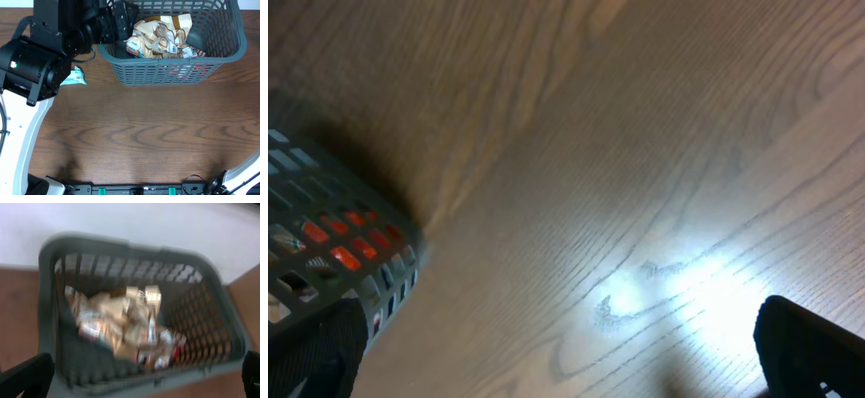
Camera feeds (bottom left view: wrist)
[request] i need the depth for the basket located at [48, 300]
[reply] 0.265 m.
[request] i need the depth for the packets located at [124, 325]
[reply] 0.446 m.
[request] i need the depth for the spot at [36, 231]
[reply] 0.461 m.
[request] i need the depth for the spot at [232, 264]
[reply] 0.783 m.
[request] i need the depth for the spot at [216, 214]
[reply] 0.508 m.
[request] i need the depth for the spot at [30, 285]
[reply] 0.554 m.
